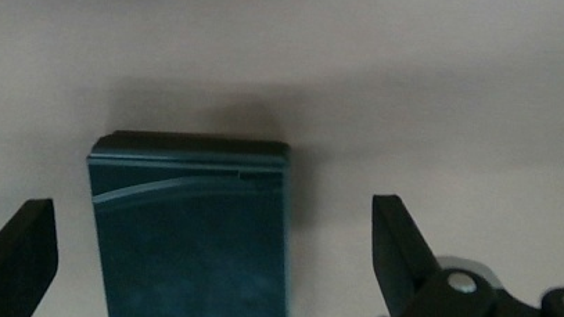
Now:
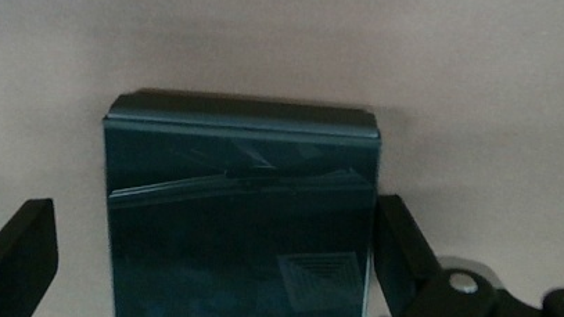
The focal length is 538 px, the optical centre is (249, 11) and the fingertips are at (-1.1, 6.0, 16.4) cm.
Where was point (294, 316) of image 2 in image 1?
[239, 302]
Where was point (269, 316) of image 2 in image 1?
[220, 301]
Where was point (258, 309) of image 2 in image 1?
[212, 295]
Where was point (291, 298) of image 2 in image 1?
[237, 287]
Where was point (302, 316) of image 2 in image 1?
[245, 301]
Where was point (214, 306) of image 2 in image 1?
[179, 292]
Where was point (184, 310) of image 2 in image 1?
[158, 294]
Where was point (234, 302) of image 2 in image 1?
[195, 289]
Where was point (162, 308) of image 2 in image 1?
[141, 293]
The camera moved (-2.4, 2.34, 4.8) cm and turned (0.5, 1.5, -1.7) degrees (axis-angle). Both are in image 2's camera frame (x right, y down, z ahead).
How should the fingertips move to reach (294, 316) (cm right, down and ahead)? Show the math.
In image 1: (239, 302)
Lens distortion: small
With the camera's turn undone = (239, 302) rotated by (-0.5, -1.5, 1.7) degrees = (216, 308)
Parallax in x = 216 - 294 = -78 px
Pixels from centre = 216 - 249 = -33 px
Depth = (focal length · move right - pixels from centre · move ahead) / parallax = (538 · (-2.4) - (-33) · 4.8) / (-78) = (-1291.2 - (-158.4)) / (-78) = -1132.8 / (-78) = 14.5 cm
Right of the camera = (x - centre x) · depth / focal length = (294 - 249) · 14.5 / 538 = 1.2 cm
Down from the camera = (y - centre y) · depth / focal length = (316 - 11) · 14.5 / 538 = 8.2 cm
Offset = (right, down, depth) - fingertips = (1.2, 8.2, 14.5) - (-1.1, 6.0, 16.4) = (2.3, 2.2, -1.9) cm
Would closing now pinch that exact spot? no
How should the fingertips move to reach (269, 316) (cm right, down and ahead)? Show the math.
In image 1: (220, 301)
Lens distortion: small
With the camera's turn undone = (220, 301) rotated by (-0.5, -1.5, 1.7) degrees = (197, 306)
Parallax in x = 197 - 269 = -72 px
Pixels from centre = 197 - 249 = -52 px
Depth = (focal length · move right - pixels from centre · move ahead) / parallax = (538 · (-2.4) - (-52) · 4.8) / (-72) = (-1291.2 - (-249.6)) / (-72) = -1041.6 / (-72) = 14.5 cm
Right of the camera = (x - centre x) · depth / focal length = (269 - 249) · 14.5 / 538 = 0.5 cm
Down from the camera = (y - centre y) · depth / focal length = (316 - 11) · 14.5 / 538 = 8.2 cm
Offset = (right, down, depth) - fingertips = (0.5, 8.2, 14.5) - (-1.1, 6.0, 16.4) = (1.6, 2.2, -1.9) cm
Would closing now pinch that exact spot? no
